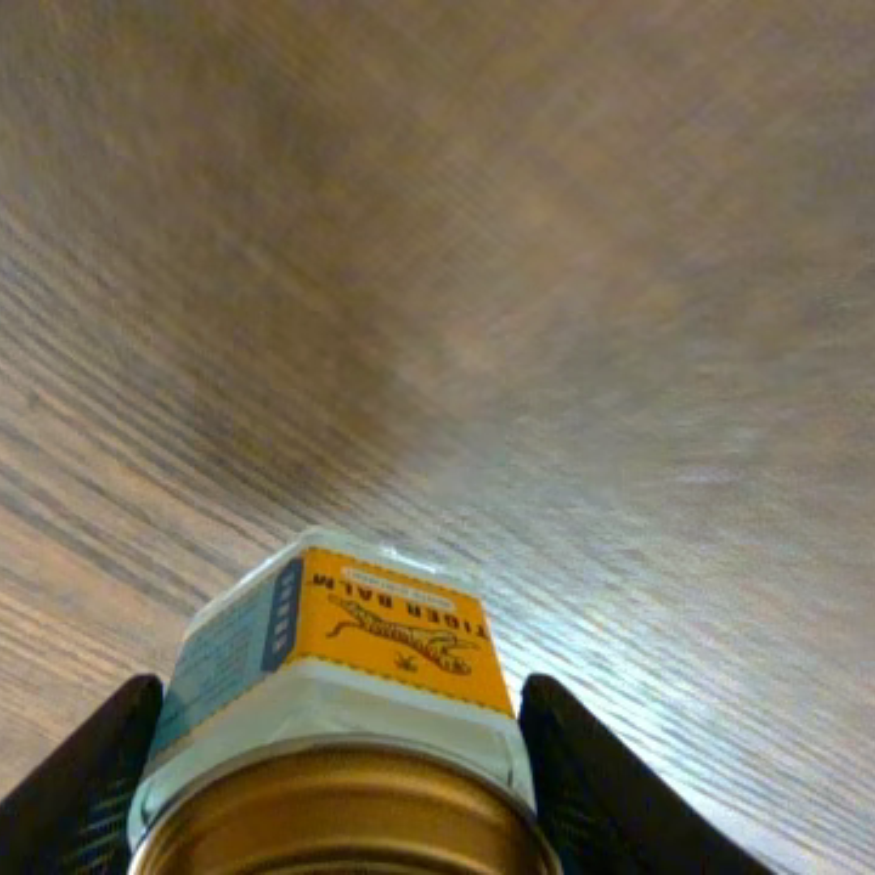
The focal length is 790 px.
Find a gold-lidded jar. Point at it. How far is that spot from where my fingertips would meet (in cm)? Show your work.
Where the fingertips would meet: at (344, 719), depth ≈ 9.5 cm
Gold-lidded jar: at (336, 805), depth ≈ 6.6 cm
Forward = object depth − fingertip depth = 6.6 − 9.5 = -2.9 cm
Right of the fingertips ≈ 0.0 cm
Down from the fingertips ≈ -0.3 cm
Straight-line distance = √(forward² + right² + down²) = √((-2.9)² + 0.0² + (-0.3)²) = 2.9 cm
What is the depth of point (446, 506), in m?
0.134
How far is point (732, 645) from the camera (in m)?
0.148
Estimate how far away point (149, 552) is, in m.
0.134
